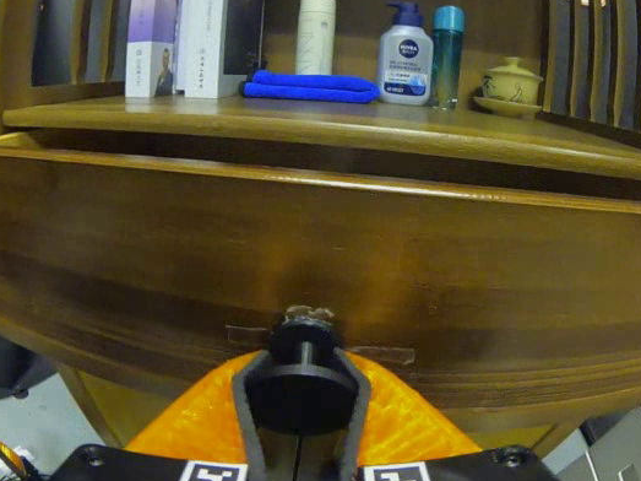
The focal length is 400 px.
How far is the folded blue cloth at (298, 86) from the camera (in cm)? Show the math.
Physical size ~ 12.8 cm
Edge pixels: (245, 84), (378, 90)
Apparent size = sqrt((378 - 245)**2 + (90 - 84)**2) = 133 px
Distance = focal length * physical size / apparent size = 400 * 12.8 / 133 = 38.5 cm
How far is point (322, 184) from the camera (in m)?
0.120
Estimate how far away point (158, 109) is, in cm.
24.2
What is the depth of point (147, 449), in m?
0.075
